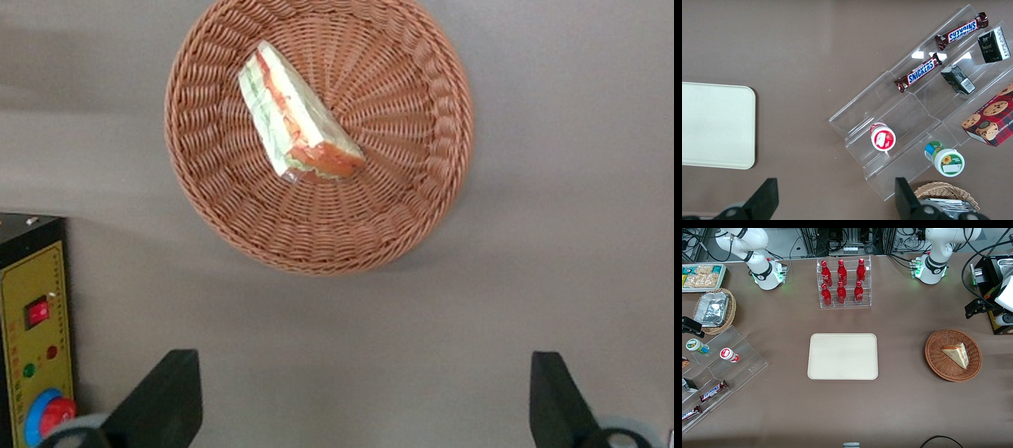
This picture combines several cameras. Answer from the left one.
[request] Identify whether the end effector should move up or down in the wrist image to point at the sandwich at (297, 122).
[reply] Up from the camera's view.
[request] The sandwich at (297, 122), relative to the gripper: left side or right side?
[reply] Should be left.
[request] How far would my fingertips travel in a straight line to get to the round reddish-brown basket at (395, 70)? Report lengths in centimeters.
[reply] That's about 43 centimetres.
